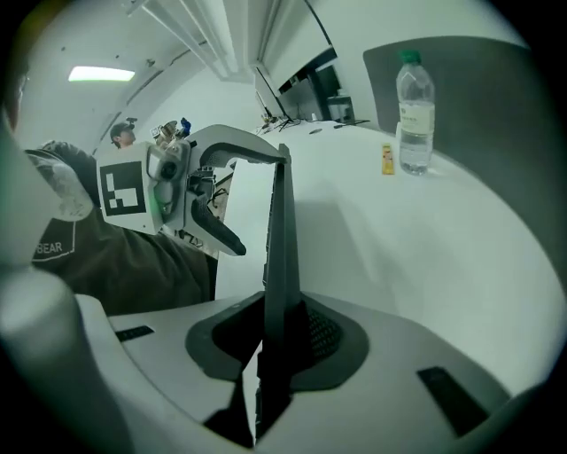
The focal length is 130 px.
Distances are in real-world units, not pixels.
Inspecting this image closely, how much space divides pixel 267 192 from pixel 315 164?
0.543ft

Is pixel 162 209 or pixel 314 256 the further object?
pixel 314 256

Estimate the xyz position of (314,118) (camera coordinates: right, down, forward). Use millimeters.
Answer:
(185, -645, 671)

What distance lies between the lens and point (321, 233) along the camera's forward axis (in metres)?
0.224

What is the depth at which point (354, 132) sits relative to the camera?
405 mm

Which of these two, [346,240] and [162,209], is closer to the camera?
[162,209]

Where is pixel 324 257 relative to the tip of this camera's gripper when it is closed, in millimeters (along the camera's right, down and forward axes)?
(68, -4, 89)

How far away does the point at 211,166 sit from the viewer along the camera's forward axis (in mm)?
146

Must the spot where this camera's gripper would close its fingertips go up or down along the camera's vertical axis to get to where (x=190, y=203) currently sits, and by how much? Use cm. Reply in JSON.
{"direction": "up", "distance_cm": 7.8}

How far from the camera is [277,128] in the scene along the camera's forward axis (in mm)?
1075

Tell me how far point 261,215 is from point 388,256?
272mm

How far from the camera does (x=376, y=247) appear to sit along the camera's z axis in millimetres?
166

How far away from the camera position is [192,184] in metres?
0.139

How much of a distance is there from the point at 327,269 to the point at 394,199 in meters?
0.171

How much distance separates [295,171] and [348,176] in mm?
169

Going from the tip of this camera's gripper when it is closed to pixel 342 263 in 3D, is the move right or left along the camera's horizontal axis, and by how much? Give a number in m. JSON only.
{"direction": "right", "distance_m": 0.089}

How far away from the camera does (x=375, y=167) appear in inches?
10.20

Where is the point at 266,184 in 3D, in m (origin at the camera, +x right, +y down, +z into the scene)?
(-0.059, -0.133, 0.426)

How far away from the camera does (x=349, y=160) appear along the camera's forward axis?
31.5 centimetres

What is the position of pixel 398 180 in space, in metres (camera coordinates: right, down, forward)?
(0.225, -0.089, 0.210)

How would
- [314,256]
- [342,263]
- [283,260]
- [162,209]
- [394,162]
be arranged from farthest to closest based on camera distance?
1. [394,162]
2. [314,256]
3. [342,263]
4. [162,209]
5. [283,260]

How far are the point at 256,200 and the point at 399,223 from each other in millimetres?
345

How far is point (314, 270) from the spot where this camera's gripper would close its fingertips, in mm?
100

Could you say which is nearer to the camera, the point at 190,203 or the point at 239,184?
the point at 190,203

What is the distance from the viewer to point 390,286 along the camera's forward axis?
0.130 meters

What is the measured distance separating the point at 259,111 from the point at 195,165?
299.6 centimetres

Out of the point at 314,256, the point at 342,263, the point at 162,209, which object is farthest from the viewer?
the point at 314,256
